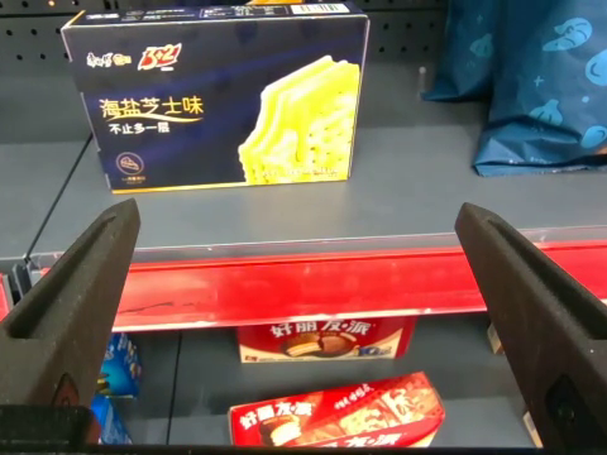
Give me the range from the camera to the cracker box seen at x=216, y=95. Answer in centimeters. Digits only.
25

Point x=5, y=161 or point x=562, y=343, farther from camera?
point x=5, y=161

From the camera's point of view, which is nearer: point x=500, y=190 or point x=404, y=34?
point x=500, y=190

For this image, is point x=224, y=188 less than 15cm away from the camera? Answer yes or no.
No.

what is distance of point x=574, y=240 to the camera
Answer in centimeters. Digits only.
25

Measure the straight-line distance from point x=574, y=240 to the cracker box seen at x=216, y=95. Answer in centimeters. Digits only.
23

